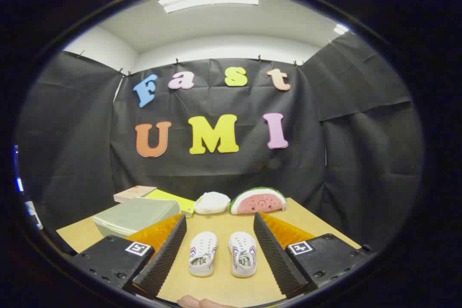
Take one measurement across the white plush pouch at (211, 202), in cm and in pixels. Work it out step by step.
Physical span ≈ 18.1 cm
Edge pixels: (193, 205), (230, 201)
Span in pixels = √((230 - 193)² + (205 - 201)²) = 37 px
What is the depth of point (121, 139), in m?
0.907
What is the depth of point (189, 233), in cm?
43.0
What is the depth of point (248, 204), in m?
0.600
